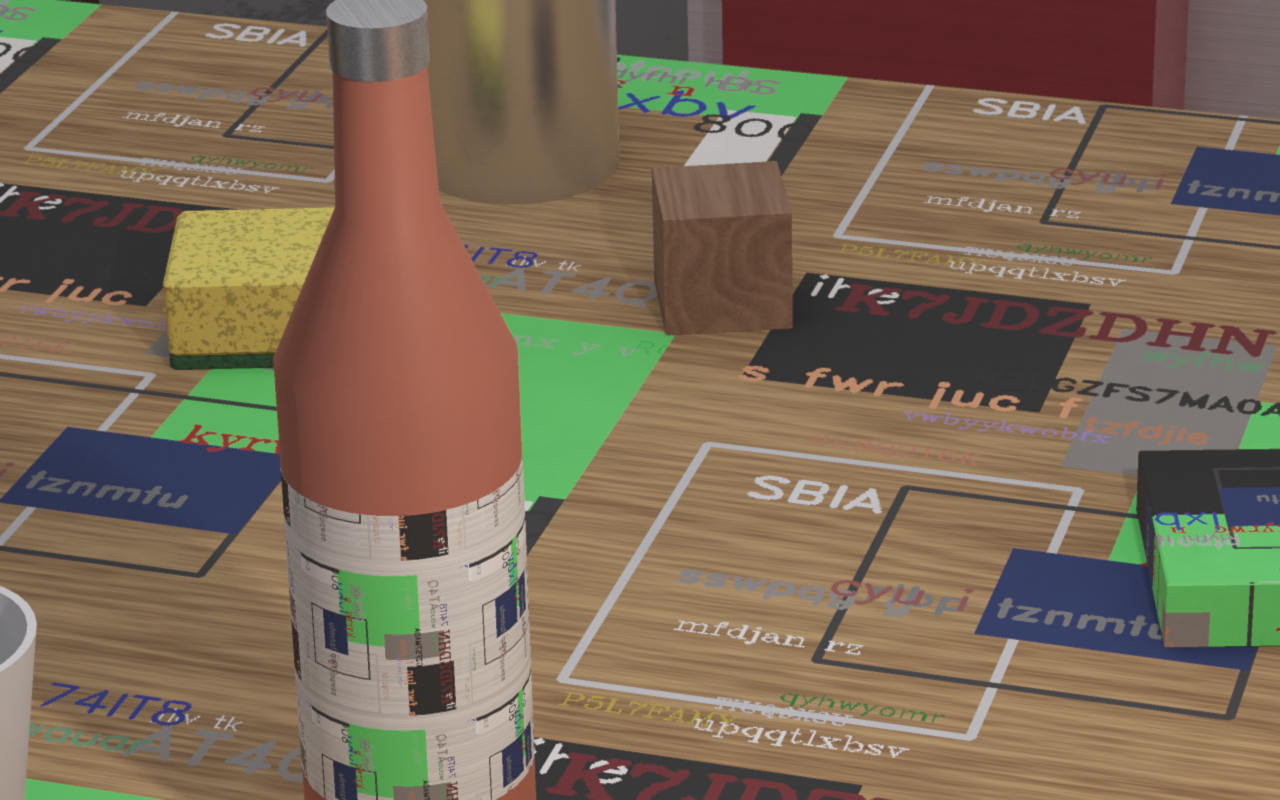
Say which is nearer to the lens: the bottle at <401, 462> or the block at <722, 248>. From the camera's viewpoint, the closer of the bottle at <401, 462> and the block at <722, 248> is the bottle.
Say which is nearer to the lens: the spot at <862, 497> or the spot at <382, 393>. From the camera's viewpoint, the closer of the spot at <862, 497> and the spot at <382, 393> is the spot at <382, 393>.
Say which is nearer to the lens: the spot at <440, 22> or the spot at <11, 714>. From the camera's viewpoint, the closer of the spot at <440, 22> and the spot at <11, 714> is the spot at <11, 714>.
